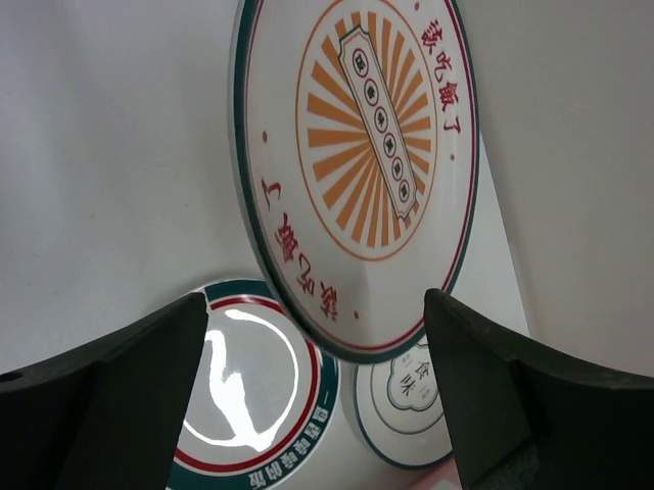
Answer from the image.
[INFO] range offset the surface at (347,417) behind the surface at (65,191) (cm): 9.8
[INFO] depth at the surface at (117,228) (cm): 30.4
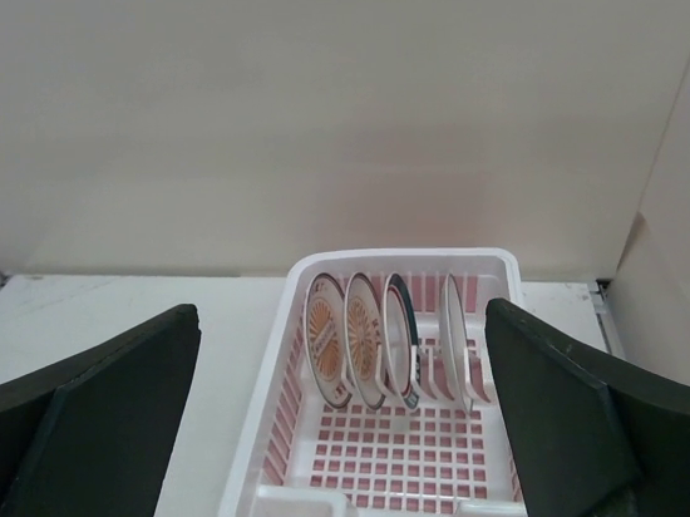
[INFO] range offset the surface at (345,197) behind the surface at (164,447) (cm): 65.5
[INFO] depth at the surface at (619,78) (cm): 59.4
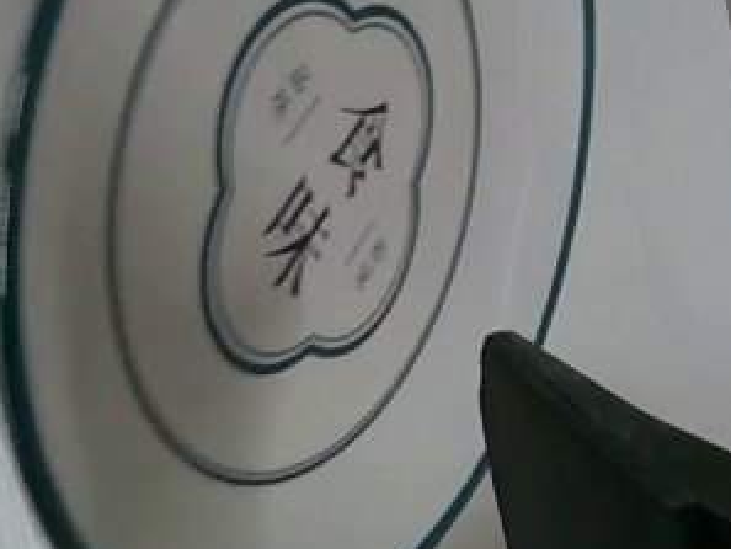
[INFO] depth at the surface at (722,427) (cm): 52.8
